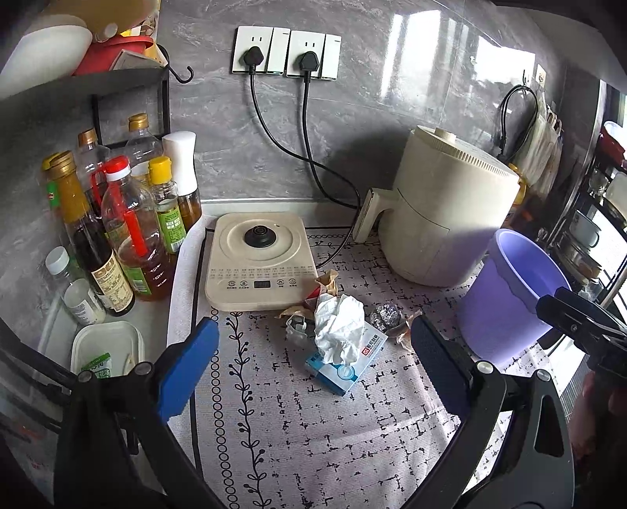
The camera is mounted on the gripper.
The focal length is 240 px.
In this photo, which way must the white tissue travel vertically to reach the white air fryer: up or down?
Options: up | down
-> up
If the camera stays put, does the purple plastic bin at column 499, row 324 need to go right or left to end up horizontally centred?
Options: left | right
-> left
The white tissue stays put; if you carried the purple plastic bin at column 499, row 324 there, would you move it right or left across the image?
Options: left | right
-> left
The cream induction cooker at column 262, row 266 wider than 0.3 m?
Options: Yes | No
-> No
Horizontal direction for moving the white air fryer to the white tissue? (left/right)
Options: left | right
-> left
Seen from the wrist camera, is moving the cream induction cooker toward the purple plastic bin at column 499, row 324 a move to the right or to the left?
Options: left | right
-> right
